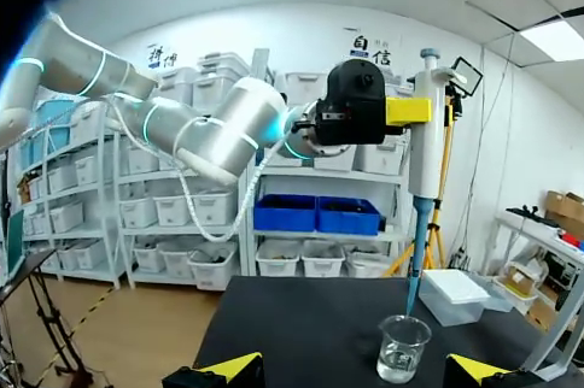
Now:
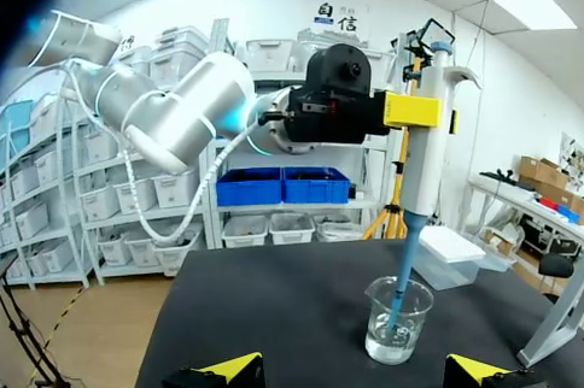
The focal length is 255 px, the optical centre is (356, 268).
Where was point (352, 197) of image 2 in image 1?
[382, 229]
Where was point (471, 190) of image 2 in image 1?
[497, 226]
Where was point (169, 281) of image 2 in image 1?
[200, 294]
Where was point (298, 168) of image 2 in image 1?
[332, 197]
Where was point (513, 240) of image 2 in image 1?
[536, 275]
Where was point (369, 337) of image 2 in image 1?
[380, 362]
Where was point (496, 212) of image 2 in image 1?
[521, 248]
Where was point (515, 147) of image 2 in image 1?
[542, 182]
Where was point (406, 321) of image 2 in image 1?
[409, 349]
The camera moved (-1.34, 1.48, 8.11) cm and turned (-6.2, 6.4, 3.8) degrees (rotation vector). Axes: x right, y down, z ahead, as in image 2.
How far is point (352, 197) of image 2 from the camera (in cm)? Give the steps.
Same point in image 1: (382, 229)
Lens distortion: small
Corrected for the turn = (382, 229) rotated by (6.2, -6.4, -3.8) degrees = (350, 200)
Disparity in y = 200 - 197 = 3 px, too small to triangulate
Depth ≈ 174.1 cm
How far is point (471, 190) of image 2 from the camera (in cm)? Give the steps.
Same point in image 1: (497, 226)
Lens distortion: too large to triangulate
Depth ≈ 228.9 cm
